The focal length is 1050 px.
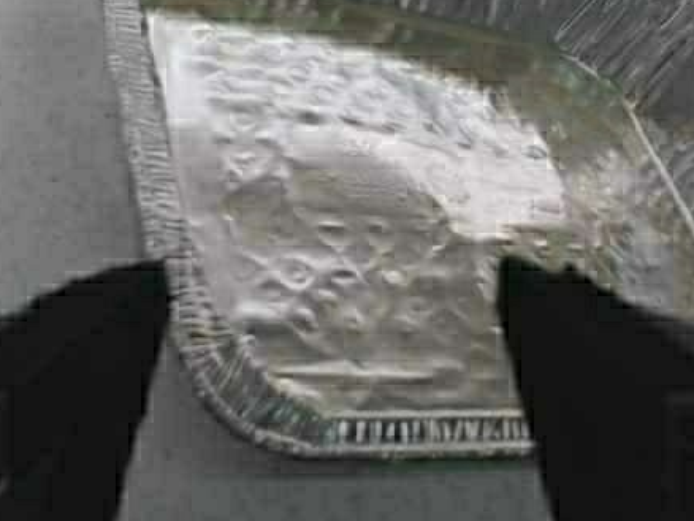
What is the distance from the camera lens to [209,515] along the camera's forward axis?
0.283 m

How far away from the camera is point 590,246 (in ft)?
1.347

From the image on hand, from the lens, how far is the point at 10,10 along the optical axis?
353 mm

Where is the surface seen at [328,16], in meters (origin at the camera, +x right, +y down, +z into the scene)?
(-0.007, -0.099, 0.427)

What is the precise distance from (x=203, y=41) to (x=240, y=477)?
0.554ft

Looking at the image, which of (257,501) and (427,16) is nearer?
(257,501)

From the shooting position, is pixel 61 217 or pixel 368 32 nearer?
pixel 61 217

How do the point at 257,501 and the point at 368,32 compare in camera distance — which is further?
the point at 368,32

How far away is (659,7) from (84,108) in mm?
272

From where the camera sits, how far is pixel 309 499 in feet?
0.978

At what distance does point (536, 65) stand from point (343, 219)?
155mm

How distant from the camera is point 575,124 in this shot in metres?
0.454

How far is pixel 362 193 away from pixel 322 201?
0.058ft

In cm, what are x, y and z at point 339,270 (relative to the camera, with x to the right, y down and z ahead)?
(-0.2, 0.3, 35.0)

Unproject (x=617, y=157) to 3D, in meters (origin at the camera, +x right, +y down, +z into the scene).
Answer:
(0.116, -0.044, 0.452)

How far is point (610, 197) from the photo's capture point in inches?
17.10

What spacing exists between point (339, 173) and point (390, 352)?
72 mm

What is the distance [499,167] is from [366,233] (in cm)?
7.9

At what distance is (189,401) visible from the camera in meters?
0.299

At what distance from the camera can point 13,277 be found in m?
0.297

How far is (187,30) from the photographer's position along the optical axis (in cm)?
38.4
